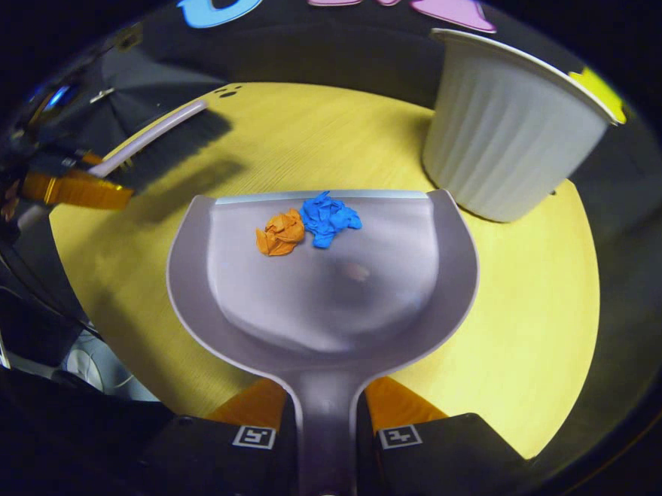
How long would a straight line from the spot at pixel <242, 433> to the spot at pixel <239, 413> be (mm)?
24 mm

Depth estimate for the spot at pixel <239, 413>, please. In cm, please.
7.6 cm

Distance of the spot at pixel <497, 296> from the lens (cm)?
19.1 cm

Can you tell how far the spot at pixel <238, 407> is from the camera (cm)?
8.1 cm

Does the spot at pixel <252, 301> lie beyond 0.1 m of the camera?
yep

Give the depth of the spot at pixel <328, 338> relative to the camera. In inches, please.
5.8 in

